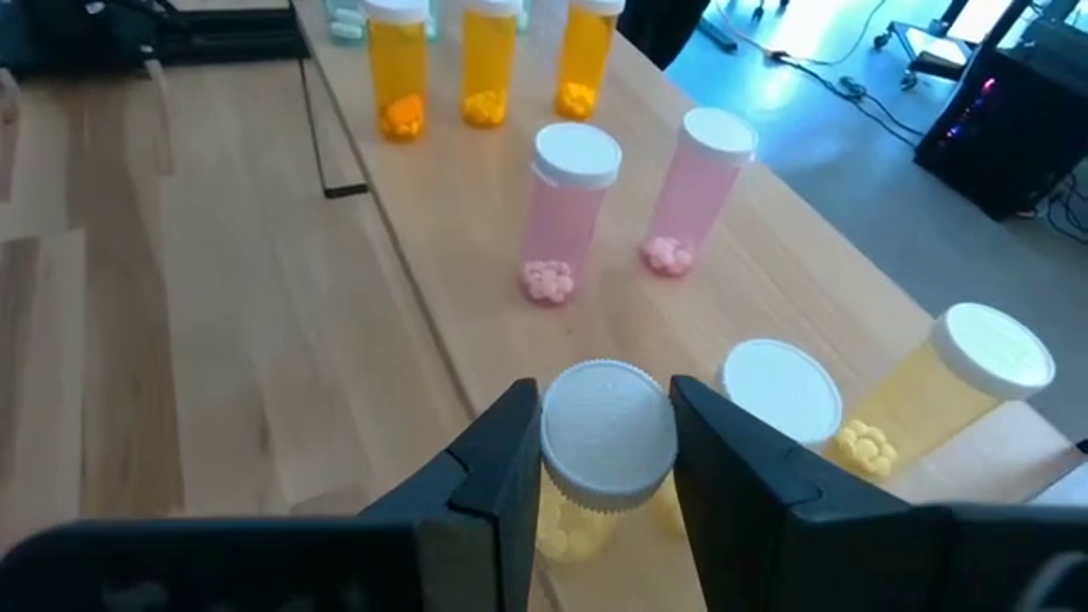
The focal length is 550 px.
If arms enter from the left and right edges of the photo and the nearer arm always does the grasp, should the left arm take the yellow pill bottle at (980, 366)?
No
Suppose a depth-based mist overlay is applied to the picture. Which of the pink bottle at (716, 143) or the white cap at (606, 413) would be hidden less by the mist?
The white cap
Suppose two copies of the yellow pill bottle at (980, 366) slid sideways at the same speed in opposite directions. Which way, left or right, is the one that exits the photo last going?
Left
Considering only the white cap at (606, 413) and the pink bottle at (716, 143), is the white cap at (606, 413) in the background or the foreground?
The foreground
